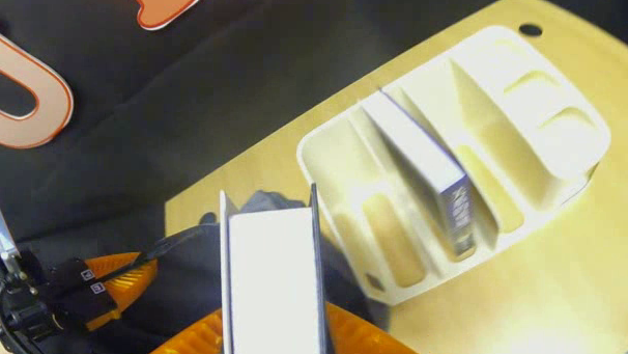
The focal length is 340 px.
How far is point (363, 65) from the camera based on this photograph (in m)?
0.682

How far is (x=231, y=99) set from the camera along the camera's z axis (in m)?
0.630

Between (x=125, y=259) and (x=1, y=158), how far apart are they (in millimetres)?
491

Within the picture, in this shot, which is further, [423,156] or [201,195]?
[201,195]

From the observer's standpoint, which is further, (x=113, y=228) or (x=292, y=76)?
(x=113, y=228)

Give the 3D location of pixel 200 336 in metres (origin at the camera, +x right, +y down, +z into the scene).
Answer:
(-0.042, 0.071, 0.110)

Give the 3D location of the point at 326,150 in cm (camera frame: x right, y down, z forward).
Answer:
(2.0, -4.4, 48.3)

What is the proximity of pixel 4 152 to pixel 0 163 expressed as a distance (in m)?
0.047

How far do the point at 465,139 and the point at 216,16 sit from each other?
46.8 centimetres

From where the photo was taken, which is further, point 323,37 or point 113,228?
point 113,228

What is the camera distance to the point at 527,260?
38.8cm

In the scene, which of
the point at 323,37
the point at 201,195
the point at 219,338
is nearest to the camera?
the point at 219,338

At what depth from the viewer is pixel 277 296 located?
116 millimetres

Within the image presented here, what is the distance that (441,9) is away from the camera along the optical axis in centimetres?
60.5

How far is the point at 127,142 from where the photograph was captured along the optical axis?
611mm

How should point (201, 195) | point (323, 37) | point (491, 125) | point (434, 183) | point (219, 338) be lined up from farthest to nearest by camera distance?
1. point (201, 195)
2. point (323, 37)
3. point (491, 125)
4. point (434, 183)
5. point (219, 338)

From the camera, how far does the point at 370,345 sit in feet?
0.344

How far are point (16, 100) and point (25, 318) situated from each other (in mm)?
474

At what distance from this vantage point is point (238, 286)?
0.389 feet

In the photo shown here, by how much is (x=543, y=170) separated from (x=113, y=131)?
719mm

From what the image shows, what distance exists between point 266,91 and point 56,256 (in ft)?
2.550

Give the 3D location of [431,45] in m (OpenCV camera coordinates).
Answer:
(0.277, -0.330, 0.663)

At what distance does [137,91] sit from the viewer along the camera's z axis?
1.694ft
